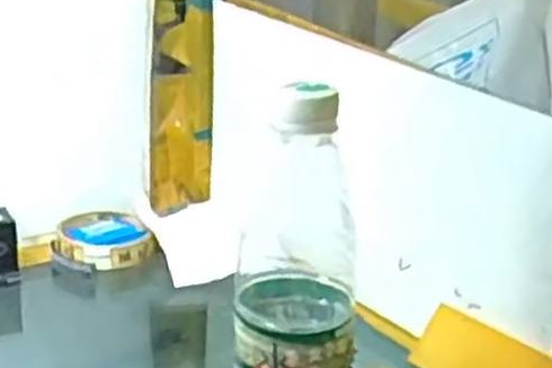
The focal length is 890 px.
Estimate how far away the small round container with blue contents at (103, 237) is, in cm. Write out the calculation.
Edges: (51, 243), (156, 243)
True size ≈ 9.1 cm
Size in the image = 156 - 51 = 105 px
Distance from the camera = focal length * true size / size in the image = 890 * 9.1 / 105 = 77.1 cm
